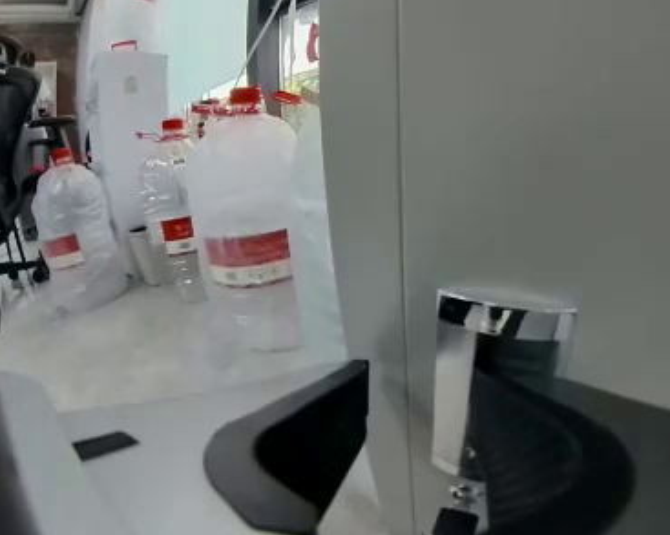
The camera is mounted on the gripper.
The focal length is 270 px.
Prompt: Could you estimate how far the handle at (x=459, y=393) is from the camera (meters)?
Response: It's 0.093 m away.

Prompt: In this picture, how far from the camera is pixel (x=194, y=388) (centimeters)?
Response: 53.4 cm from the camera.

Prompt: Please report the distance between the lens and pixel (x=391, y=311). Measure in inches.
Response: It's about 3.9 in away.

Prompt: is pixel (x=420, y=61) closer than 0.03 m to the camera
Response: No.

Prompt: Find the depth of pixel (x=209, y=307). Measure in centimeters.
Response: 80.3 cm, roughly.

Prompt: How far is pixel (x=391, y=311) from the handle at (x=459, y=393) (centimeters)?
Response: Somewhere around 4.1 cm.

